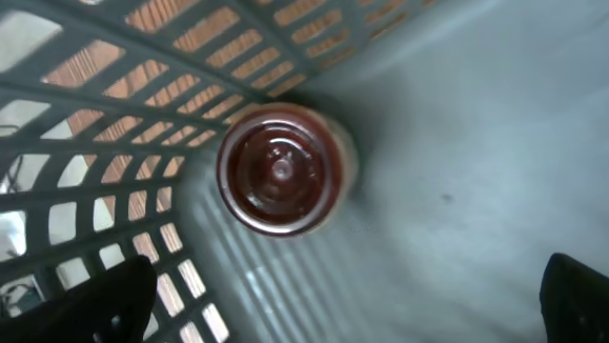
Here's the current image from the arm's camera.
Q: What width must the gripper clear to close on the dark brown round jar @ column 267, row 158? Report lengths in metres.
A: 0.066 metres.
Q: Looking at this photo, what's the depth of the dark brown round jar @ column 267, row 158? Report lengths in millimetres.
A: 175 millimetres.
